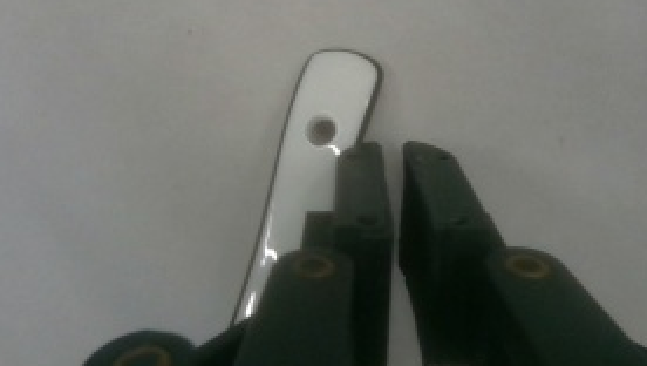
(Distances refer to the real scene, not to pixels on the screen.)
How far is the spot at (563, 191) from the spot at (244, 139)? No need to be exact. Write numbers in words. -> seven centimetres
How far off is the spot at (1, 64) from whoever took this picture? No need to be exact. Write numbers in words. -> twelve centimetres
I'd like the distance from the camera to the spot at (188, 306). No need to be exact. Write numbers in words. -> twelve centimetres
Length of the straight line joining the spot at (1, 64) and the spot at (87, 343)? No need to be exact. Write numbers in words. -> seven centimetres
How far away from the viewer does the spot at (87, 343) sit? No need to be exact. Write numbers in words. -> twelve centimetres
For the spot at (315, 334) and the spot at (244, 139), which is farther from the camera? -> the spot at (244, 139)
Distance of the spot at (563, 191) from the lens? No need to be exact. Write numbers in words. -> eleven centimetres
How far away from the viewer does the spot at (139, 120) sit? No need to be exact. Write numbers in words. -> twelve centimetres
